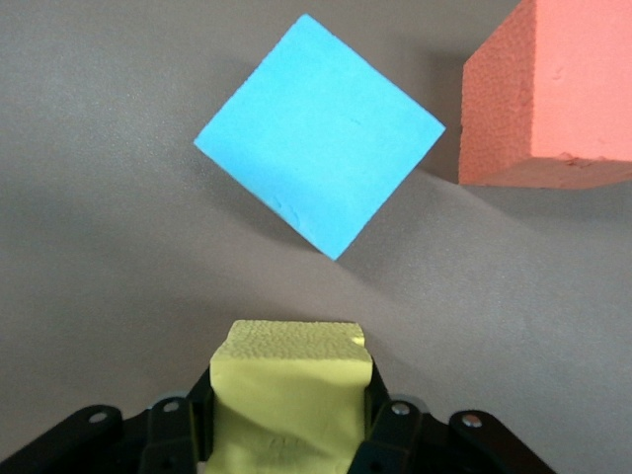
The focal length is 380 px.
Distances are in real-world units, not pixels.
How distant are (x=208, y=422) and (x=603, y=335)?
186mm

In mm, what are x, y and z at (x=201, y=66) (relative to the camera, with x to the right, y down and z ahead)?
(-56, -84, 183)

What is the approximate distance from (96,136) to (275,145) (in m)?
0.11

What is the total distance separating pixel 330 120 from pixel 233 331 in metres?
0.09

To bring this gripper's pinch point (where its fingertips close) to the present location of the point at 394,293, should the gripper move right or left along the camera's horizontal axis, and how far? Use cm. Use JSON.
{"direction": "right", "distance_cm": 4.6}

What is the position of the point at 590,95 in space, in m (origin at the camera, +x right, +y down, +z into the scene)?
(0.090, -0.049, 0.126)

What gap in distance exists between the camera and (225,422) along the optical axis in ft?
0.41

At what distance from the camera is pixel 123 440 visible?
0.11 metres

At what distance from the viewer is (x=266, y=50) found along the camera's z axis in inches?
7.25

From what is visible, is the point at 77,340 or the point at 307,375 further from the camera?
the point at 77,340

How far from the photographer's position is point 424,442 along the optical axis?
10.5 cm

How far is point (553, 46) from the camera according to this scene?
126mm

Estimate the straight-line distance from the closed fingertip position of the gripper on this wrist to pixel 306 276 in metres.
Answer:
0.05

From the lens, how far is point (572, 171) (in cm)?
14.6

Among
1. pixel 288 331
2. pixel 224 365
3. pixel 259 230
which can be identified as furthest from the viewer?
pixel 259 230

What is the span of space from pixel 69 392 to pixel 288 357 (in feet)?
0.41

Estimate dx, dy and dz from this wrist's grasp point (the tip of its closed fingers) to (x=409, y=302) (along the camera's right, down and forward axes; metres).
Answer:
(0.054, -0.033, 0.019)

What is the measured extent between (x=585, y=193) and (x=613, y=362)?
3.31 inches

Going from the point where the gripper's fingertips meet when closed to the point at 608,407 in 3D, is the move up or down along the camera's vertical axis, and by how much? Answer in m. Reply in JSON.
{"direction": "down", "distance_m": 0.019}

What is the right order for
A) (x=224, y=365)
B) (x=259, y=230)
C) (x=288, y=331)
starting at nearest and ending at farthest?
(x=224, y=365)
(x=288, y=331)
(x=259, y=230)

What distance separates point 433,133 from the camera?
0.414 feet

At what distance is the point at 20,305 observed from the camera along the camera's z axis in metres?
0.18

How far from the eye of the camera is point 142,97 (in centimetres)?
18.2

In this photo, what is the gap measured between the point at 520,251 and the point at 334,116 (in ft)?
0.39

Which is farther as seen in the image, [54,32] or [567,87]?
[54,32]

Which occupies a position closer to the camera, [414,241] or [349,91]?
[349,91]

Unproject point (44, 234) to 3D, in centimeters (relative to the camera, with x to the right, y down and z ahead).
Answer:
(-13.0, -0.3, 18.0)
